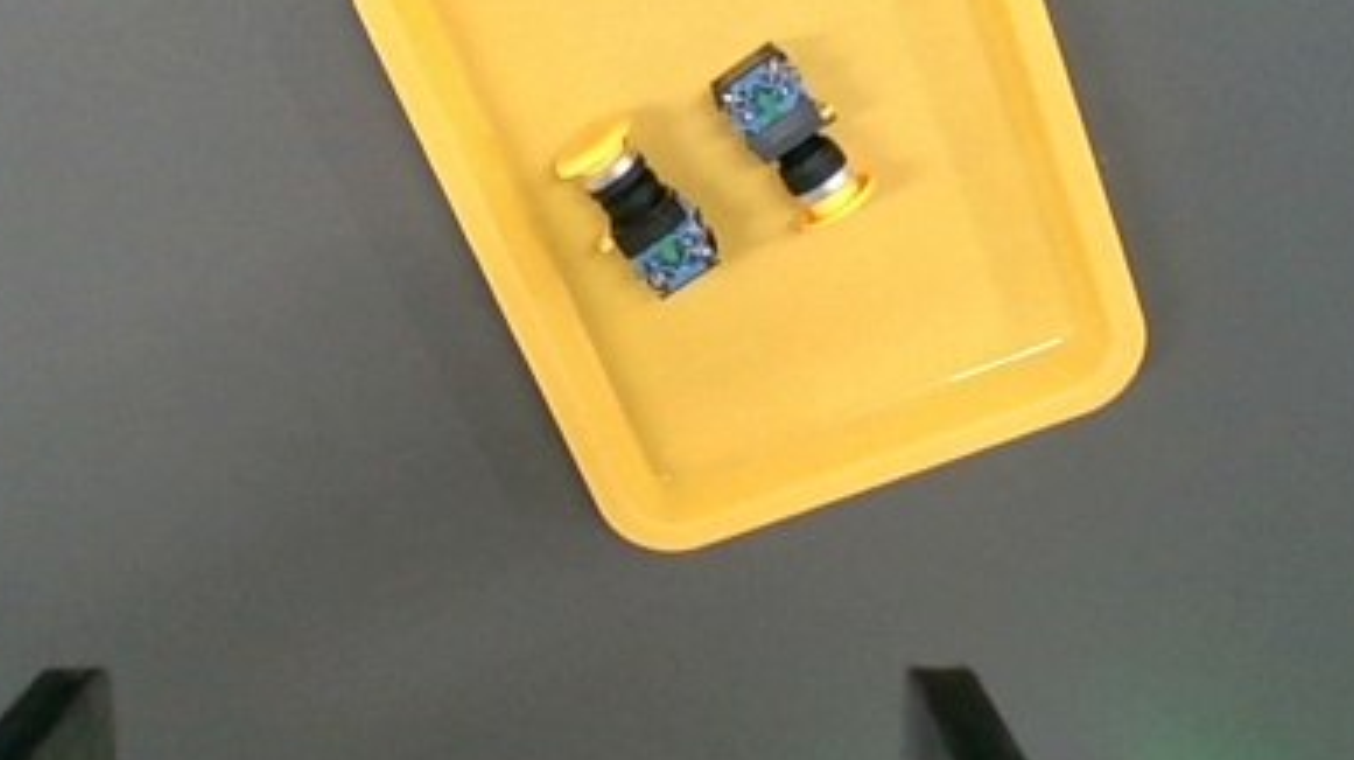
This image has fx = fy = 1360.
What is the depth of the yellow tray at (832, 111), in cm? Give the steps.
Actual span ≈ 26.4 cm
Opposite edges: (482, 262), (1048, 19)
Span in the image = √((1048 - 482)² + (262 - 19)²) = 616 px
Depth = focal length × actual span / span in the image = 1360 × 26.4 / 616 = 58.3 cm
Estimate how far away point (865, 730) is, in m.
0.721
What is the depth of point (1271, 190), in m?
0.609
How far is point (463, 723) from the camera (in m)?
0.733
